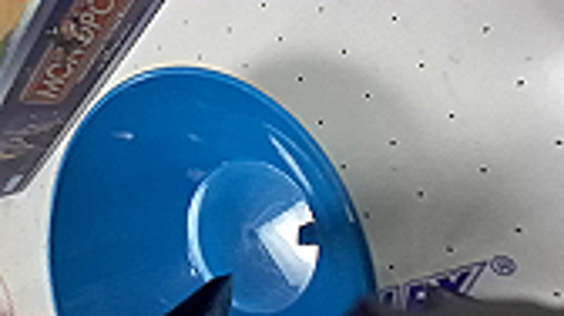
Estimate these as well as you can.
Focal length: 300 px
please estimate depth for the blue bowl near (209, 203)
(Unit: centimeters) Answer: approximately 17.9 cm
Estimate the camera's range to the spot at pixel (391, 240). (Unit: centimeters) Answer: approximately 13.6 cm
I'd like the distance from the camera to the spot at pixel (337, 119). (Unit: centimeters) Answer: approximately 14.7 cm
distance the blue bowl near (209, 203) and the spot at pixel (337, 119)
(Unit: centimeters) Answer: approximately 8.9 cm
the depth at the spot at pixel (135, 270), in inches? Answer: approximately 6.8 in
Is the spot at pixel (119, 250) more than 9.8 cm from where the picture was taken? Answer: yes
